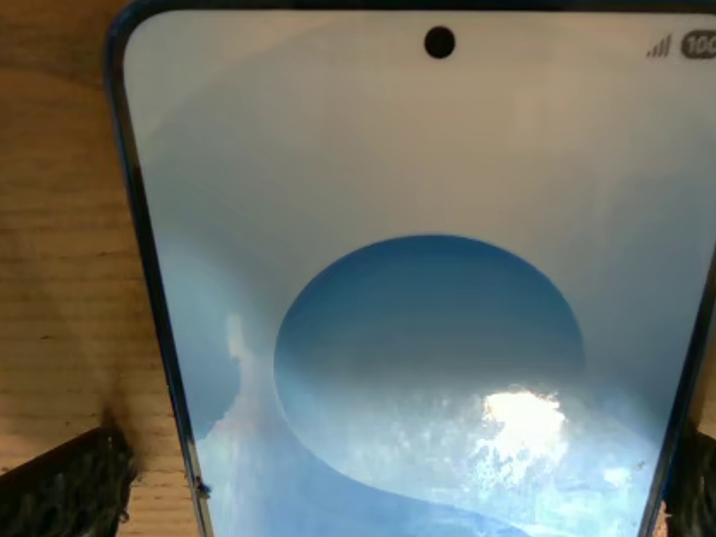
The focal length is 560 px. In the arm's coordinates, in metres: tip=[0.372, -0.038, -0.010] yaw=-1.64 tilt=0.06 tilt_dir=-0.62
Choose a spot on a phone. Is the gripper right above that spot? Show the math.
Phone: pixel (438, 166)
Going straight down, the gripper lands at: (396, 461)
Offset right in the picture: about 0.004 m
Offset up in the picture: about 0.053 m
Picture right, in the arm's axes = (cos(yaw), sin(yaw)) = (cos(-1.64), sin(-1.64)) = (-0.069, -0.998)
Picture up, in the arm's axes = (-sin(yaw), cos(yaw)) = (0.998, -0.069)
Move = offset right * picture right + offset up * picture up = 0.004 * (-0.069, -0.998) + 0.053 * (0.998, -0.069) = (0.053, -0.008) m
Target = tip + move = (0.372, -0.038) + (0.053, -0.008) = (0.425, -0.046) m
Length of the move = sqrt(0.053^2 + (-0.008)^2) = 0.054 m
Lined up (within 0.02 m)? 0.054 >= 0.02, so no
